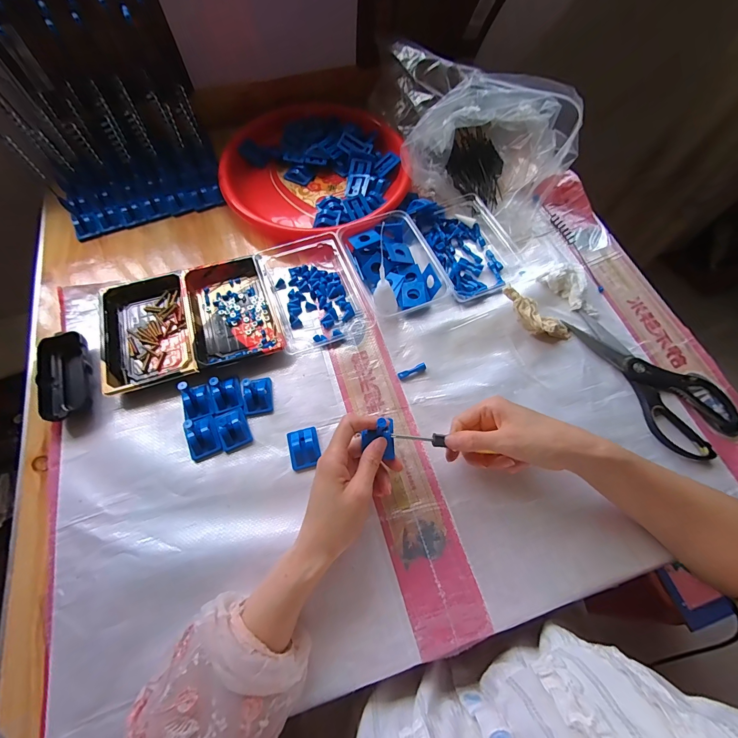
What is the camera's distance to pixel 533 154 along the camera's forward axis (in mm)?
529

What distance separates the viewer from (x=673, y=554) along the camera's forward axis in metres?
0.358

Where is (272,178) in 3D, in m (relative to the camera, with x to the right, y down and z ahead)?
(-0.164, -0.324, 0.596)

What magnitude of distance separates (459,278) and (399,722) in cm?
49.3

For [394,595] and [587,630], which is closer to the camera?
[394,595]

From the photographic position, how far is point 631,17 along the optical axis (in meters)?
1.015

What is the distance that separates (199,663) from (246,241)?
514 mm

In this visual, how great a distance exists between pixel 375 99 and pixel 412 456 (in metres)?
0.598

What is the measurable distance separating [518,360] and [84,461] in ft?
1.762

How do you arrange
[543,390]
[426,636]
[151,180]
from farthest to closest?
[151,180] → [543,390] → [426,636]

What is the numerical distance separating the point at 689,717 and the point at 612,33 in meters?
1.575

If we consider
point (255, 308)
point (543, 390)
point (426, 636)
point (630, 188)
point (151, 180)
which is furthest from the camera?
point (630, 188)

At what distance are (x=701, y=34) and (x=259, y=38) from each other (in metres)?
1.196

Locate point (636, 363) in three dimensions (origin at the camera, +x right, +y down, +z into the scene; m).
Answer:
(0.345, -0.006, 0.453)

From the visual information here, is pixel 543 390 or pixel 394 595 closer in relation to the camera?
pixel 394 595

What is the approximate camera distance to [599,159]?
1.335 meters

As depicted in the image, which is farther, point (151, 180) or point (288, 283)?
point (151, 180)

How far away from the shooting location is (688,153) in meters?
1.203

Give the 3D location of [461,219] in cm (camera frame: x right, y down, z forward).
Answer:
(14.4, -23.4, 54.7)

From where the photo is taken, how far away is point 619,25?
40.81 inches

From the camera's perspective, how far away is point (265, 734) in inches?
10.46

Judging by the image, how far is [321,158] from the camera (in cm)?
58.9

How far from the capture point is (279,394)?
1.440 feet
